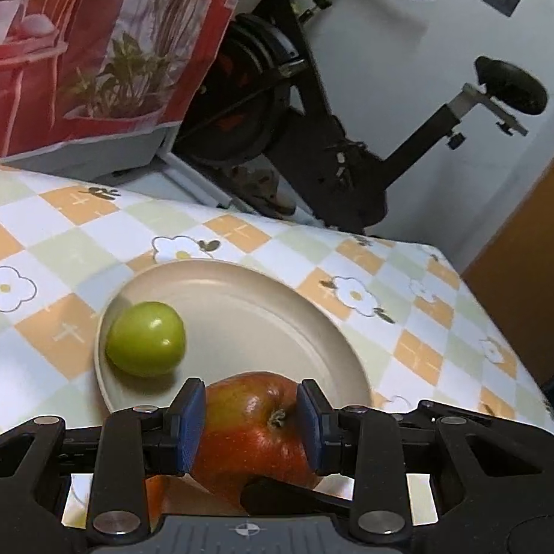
Point to a beige plate.
Answer:
(318, 341)
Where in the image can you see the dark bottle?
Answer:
I can't see the dark bottle here.
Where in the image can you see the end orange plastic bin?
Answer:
The camera can't see the end orange plastic bin from here.
